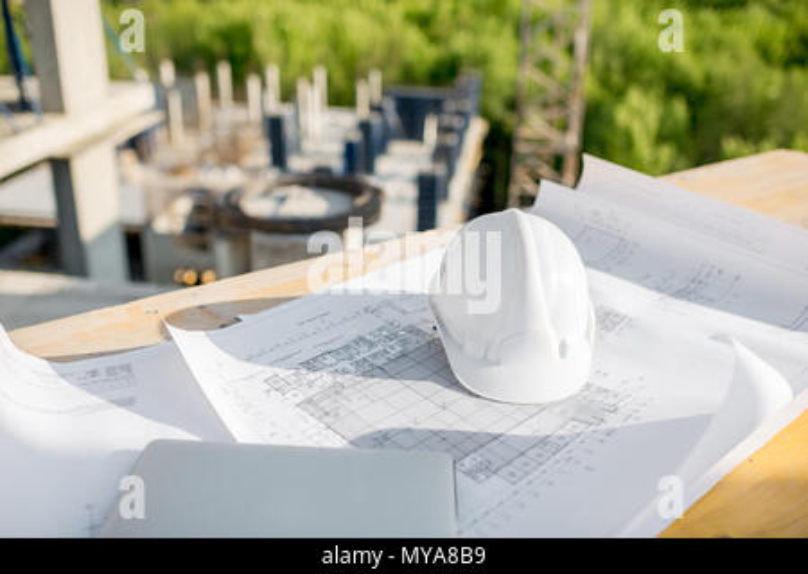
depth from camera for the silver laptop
Approximately 1.03 m.

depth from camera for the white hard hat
Approximately 1.21 m.

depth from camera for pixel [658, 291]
Approximately 1.46 m.

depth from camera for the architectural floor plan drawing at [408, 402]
Approximately 1.21 m.

